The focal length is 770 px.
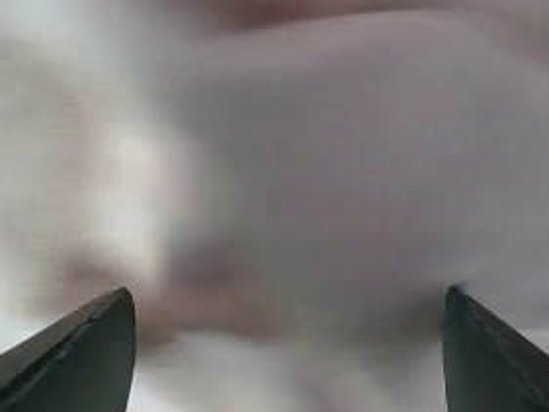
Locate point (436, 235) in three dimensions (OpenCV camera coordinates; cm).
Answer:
(3.1, 0.6, 14.6)

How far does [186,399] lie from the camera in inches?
7.38

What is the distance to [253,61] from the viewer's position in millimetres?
139

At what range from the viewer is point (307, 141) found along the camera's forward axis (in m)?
0.14

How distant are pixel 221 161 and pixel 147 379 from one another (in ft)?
0.22

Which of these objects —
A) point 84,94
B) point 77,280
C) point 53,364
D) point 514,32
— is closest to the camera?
point 53,364

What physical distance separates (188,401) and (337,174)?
0.08 m

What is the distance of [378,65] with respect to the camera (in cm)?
13.3

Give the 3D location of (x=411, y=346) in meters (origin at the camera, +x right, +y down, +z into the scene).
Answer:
(0.029, 0.030, 0.164)

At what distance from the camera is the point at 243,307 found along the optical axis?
0.17m

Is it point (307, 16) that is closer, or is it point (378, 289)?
point (307, 16)

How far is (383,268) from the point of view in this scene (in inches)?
5.98

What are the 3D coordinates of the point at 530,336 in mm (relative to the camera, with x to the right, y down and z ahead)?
(52, 27, 154)

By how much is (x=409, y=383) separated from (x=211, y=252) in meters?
0.05

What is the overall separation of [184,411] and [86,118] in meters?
0.08

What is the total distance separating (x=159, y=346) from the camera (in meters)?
0.18

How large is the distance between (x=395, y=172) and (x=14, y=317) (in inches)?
4.15

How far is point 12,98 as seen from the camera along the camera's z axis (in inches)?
6.29

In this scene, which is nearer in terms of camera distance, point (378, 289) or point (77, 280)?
point (378, 289)

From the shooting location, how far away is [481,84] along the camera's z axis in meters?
0.13

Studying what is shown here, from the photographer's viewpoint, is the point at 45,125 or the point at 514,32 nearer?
the point at 514,32

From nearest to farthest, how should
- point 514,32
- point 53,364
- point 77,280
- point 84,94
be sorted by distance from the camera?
point 53,364, point 514,32, point 84,94, point 77,280

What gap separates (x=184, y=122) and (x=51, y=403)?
0.206ft
